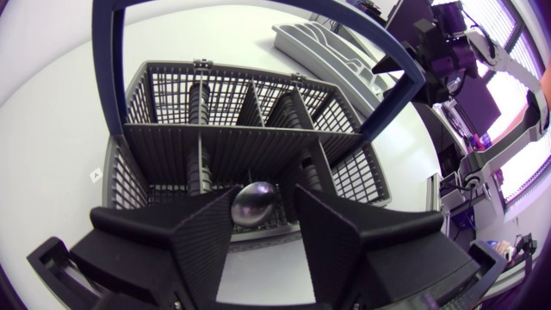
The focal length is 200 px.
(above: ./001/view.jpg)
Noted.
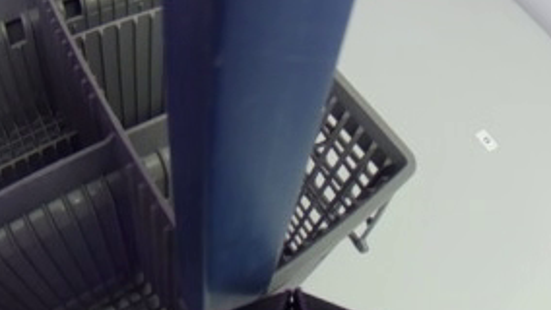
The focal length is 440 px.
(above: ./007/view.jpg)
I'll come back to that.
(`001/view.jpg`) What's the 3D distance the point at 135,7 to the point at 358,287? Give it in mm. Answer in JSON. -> {"result_mm": 633}
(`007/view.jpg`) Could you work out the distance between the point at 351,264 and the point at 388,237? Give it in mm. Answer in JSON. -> {"result_mm": 32}
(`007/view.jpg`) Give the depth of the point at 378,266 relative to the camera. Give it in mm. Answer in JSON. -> {"result_mm": 244}
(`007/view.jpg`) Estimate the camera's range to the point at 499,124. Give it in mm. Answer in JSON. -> {"result_mm": 342}
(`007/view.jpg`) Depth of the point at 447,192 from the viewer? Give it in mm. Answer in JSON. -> {"result_mm": 287}
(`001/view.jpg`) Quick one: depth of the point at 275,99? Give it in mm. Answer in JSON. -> {"result_mm": 221}
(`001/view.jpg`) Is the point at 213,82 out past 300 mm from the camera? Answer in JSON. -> {"result": false}
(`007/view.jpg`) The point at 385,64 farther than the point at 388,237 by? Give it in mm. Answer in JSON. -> {"result_mm": 91}
